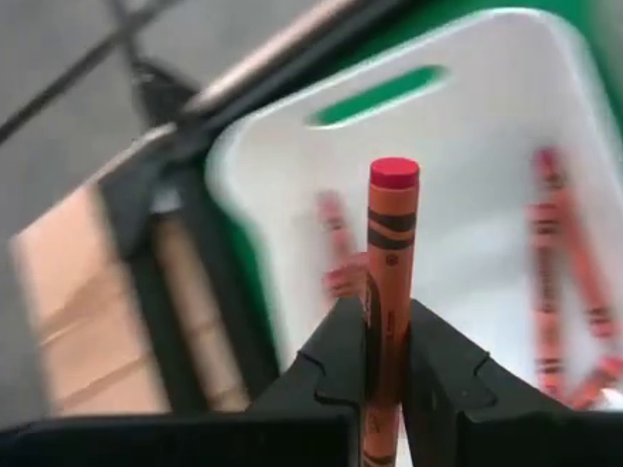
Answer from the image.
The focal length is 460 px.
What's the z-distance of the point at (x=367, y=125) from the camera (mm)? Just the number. 205
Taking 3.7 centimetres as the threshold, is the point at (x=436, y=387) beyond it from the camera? Yes.
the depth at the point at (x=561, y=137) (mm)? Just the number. 206
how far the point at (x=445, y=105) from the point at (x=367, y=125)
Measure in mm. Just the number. 35
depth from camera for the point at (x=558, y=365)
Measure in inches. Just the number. 7.7
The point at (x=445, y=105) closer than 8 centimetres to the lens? No.
